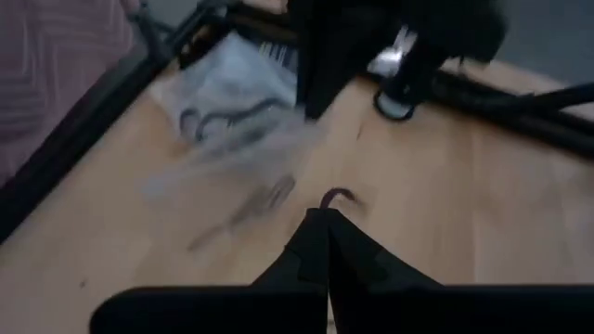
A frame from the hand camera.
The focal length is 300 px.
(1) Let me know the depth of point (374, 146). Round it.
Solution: about 42 cm
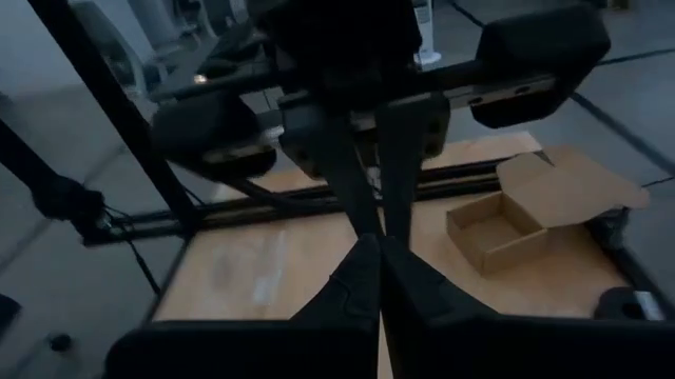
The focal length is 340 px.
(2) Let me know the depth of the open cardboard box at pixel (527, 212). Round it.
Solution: about 52 cm
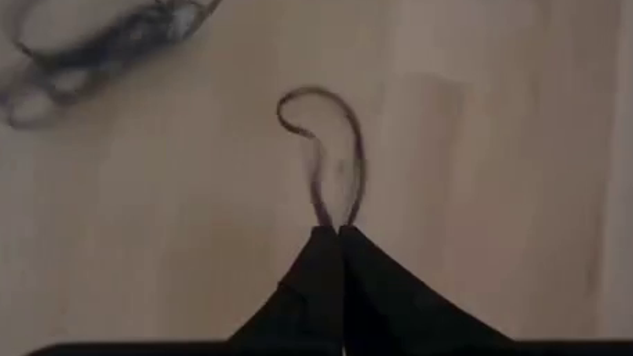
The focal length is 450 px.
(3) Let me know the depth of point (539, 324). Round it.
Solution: about 23 cm
